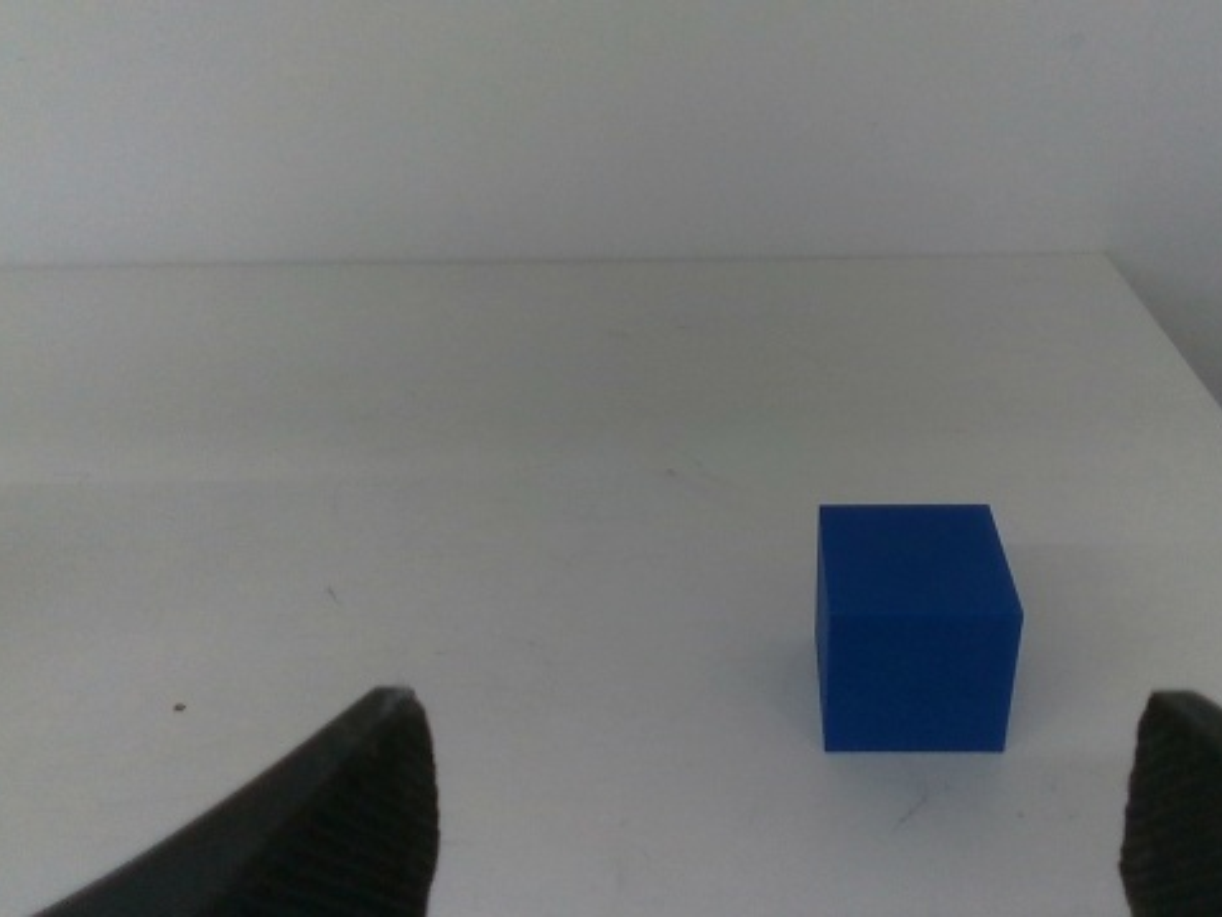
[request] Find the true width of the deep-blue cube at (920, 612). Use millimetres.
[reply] 51 mm
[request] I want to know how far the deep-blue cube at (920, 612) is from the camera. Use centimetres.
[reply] 29.5 cm
